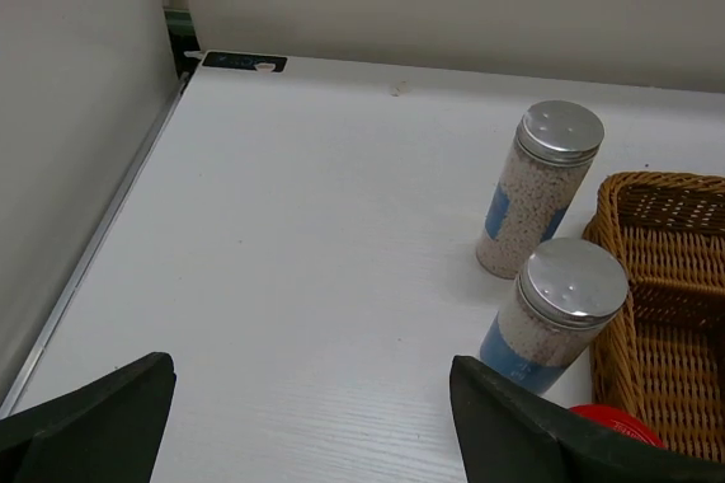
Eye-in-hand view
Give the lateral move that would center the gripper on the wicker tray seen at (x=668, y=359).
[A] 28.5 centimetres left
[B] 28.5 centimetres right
[B]
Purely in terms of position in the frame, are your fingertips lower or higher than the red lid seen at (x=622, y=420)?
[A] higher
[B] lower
[A]
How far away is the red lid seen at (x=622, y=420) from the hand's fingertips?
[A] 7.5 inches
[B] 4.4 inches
[A]
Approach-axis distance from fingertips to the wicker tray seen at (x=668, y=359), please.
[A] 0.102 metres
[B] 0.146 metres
[B]
